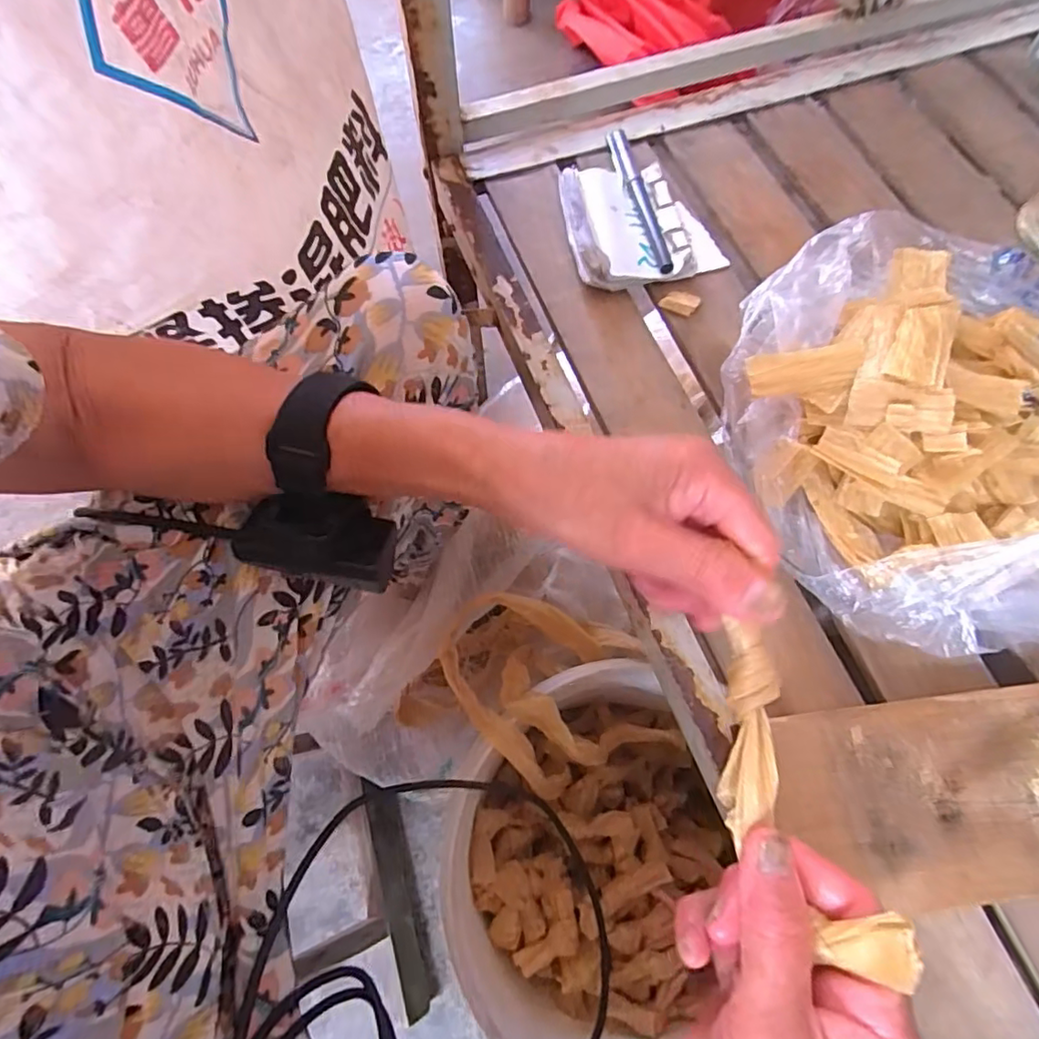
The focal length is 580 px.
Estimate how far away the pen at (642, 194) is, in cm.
42.4
